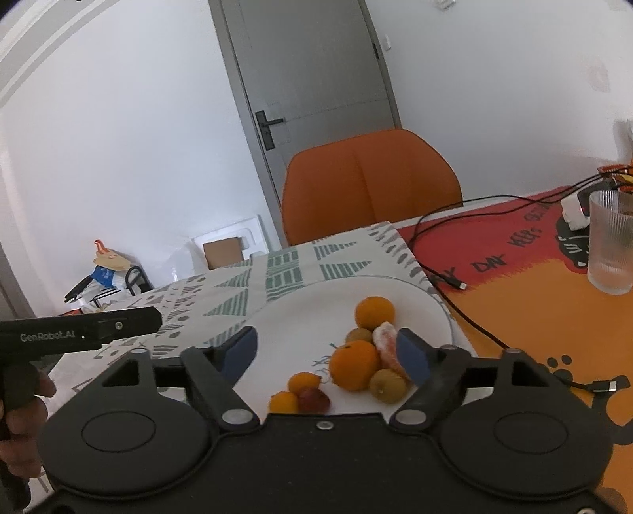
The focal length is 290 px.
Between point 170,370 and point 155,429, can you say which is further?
point 170,370

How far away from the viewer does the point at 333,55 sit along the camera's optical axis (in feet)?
4.58

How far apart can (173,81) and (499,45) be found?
1674mm

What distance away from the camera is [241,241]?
1761 mm

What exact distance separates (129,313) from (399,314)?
0.23 metres

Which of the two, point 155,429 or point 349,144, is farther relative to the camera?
point 349,144

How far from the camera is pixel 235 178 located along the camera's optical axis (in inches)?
64.55

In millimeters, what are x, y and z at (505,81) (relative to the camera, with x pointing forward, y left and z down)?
(620, -521, -521)

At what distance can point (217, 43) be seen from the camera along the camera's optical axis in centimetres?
128.9

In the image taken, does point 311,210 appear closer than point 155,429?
No

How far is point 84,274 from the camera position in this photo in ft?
5.73

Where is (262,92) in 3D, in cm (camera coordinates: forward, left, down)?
(144.9, 35.8, -95.5)

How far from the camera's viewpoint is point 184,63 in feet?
4.31

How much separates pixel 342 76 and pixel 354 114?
244 mm

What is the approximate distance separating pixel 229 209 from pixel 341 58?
1.12 m

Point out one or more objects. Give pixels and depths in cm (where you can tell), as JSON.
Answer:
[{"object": "ribbed glass", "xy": [611, 245]}, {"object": "black cable", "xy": [453, 282]}, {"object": "fruits", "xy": [352, 364], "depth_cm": 21.8}, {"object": "white plate", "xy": [419, 293], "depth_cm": 26.9}]

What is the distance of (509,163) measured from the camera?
77.2 cm

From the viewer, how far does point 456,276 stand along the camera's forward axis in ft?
1.14
